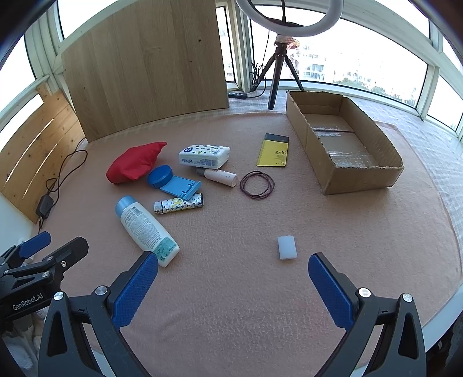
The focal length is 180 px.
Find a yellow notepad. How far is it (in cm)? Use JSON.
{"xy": [274, 149], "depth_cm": 32.4}
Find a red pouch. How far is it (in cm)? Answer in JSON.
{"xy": [137, 161], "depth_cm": 29.2}
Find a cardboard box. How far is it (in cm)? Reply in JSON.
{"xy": [351, 155], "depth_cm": 29.3}
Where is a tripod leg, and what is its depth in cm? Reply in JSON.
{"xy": [286, 59], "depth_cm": 36.7}
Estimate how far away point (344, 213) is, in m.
0.23
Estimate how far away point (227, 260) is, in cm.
22.0
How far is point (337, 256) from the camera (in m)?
0.20
